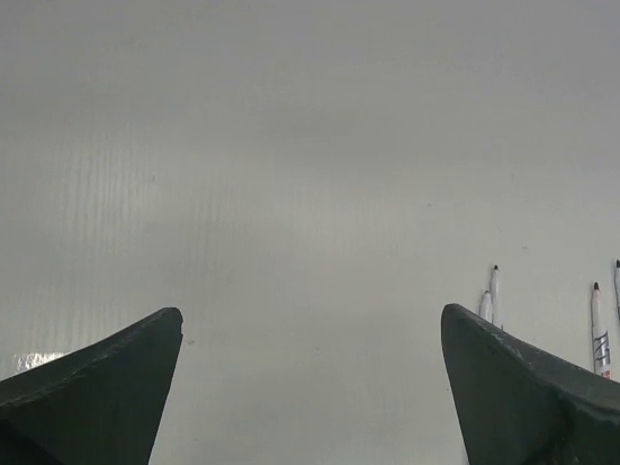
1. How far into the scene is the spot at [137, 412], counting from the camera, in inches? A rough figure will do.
4 inches.
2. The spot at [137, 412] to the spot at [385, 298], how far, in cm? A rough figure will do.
20 centimetres.
